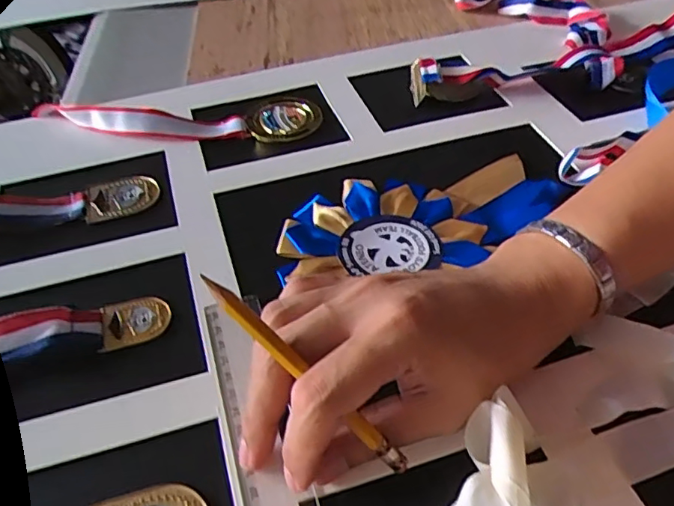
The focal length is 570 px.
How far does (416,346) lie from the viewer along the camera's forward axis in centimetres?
21.4

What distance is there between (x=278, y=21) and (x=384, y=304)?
0.455m

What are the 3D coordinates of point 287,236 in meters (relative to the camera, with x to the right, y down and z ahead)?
(-0.029, -0.010, 0.337)

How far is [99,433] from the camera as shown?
0.846ft

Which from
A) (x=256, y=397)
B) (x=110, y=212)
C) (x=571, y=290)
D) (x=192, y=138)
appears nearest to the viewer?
(x=256, y=397)

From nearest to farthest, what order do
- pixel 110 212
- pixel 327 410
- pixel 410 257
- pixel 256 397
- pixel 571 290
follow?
pixel 327 410 < pixel 256 397 < pixel 571 290 < pixel 410 257 < pixel 110 212

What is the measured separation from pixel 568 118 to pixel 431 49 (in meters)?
0.159

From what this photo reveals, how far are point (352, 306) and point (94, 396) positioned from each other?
0.450 feet

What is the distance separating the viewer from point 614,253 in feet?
0.863

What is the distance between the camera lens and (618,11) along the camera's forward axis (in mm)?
567

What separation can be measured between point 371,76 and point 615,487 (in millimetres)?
365

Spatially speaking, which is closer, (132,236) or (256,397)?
(256,397)

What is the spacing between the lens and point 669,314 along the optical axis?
11.58 inches

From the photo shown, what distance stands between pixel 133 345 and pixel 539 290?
0.664 ft

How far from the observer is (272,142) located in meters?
0.418

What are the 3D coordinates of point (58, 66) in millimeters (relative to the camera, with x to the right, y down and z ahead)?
(-747, -499, 1518)

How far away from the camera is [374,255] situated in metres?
0.331

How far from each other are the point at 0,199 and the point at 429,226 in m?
0.275

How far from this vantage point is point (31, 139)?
452mm

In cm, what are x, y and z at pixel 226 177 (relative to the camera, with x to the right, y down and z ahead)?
(-7.6, -5.2, 38.8)

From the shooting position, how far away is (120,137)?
0.427 metres

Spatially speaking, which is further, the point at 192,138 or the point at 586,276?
the point at 192,138

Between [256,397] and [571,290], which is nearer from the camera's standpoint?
[256,397]
